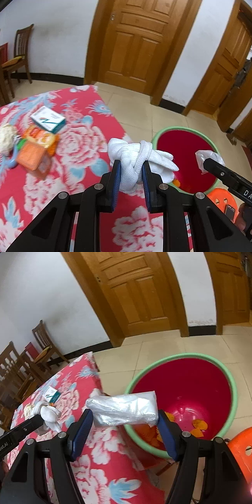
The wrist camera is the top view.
**Question:** For this image, determine the depth of the red floral tablecloth @ [81, 143].
(A) 0.066 m
(B) 0.234 m
(C) 0.124 m
(D) 0.035 m
**Answer:** (B) 0.234 m

**Question:** For this image, determine the depth of the orange snack packet @ [39, 135].
(A) 0.195 m
(B) 0.102 m
(C) 0.053 m
**Answer:** (A) 0.195 m

**Question:** For this image, determine the depth of the knotted white cloth @ [135, 157].
(A) 0.208 m
(B) 0.373 m
(C) 0.116 m
**Answer:** (C) 0.116 m

**Question:** For this image, determine the depth of the orange box @ [31, 155].
(A) 0.142 m
(B) 0.090 m
**Answer:** (A) 0.142 m

**Question:** For this image, determine the depth of the spot at [99, 69].
(A) 0.720 m
(B) 1.448 m
(C) 0.358 m
(D) 0.178 m
**Answer:** (B) 1.448 m

